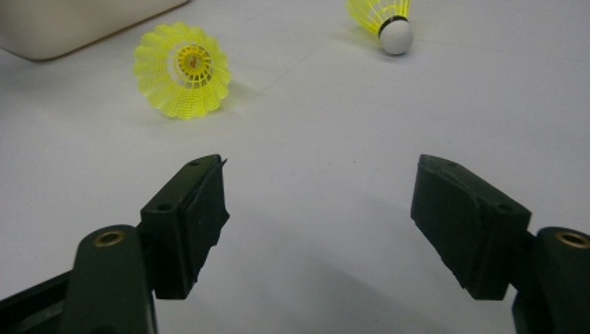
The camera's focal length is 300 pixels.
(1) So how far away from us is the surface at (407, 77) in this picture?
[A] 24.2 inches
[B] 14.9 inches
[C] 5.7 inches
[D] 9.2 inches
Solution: D
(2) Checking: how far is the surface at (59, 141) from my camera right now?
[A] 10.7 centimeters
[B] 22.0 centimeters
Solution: B
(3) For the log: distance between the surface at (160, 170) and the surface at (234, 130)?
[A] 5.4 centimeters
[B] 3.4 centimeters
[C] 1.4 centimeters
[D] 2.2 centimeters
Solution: A
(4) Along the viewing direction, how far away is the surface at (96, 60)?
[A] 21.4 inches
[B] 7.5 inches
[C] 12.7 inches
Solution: C
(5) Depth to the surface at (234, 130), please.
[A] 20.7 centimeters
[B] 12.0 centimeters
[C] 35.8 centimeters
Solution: A
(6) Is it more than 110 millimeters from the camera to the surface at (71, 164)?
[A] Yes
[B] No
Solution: A
